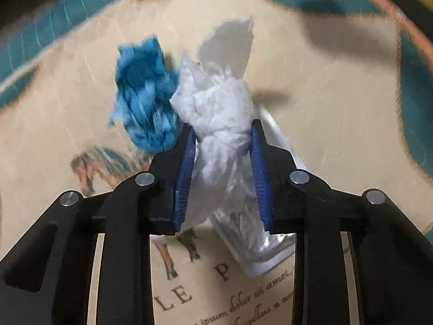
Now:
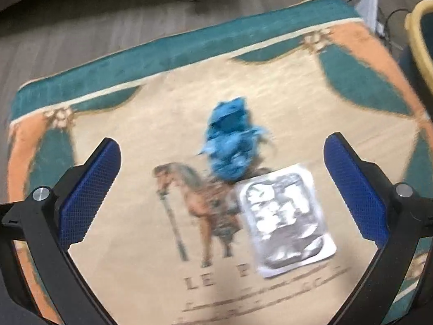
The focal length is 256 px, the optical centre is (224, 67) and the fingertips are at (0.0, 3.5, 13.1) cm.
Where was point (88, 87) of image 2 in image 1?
out of view
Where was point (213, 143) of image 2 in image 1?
[122, 106]
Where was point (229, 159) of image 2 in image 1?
[151, 123]
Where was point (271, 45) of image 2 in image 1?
out of view
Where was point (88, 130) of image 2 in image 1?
out of view
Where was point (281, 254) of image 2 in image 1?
[266, 241]
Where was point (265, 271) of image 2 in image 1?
[253, 268]
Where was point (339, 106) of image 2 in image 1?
[288, 21]
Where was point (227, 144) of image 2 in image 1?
[142, 101]
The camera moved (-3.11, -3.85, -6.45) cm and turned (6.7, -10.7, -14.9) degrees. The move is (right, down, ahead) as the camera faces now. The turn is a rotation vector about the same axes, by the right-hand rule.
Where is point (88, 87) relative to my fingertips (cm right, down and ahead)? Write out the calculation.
Match in image 1: out of view, so can't triangulate
Depth by eye ≈ 27.6 cm
Right of the camera ≈ -16.4 cm
Down from the camera ≈ 2.4 cm
From the fingertips = (right, down, depth) − fingertips = (-16.4, 2.4, 27.6) − (0.0, 3.5, 13.1) = (-16.4, -1.1, 14.5) cm
Between the fingers? no
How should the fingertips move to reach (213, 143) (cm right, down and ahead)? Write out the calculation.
Match in image 1: (122, 106)
Lens distortion: too large to triangulate
Depth by eye ≈ 21.5 cm
Right of the camera ≈ -0.9 cm
Down from the camera ≈ 6.6 cm
From the fingertips = (right, down, depth) − fingertips = (-0.9, 6.6, 21.5) − (0.0, 3.5, 13.1) = (-0.9, 3.1, 8.4) cm
Between the fingers? no
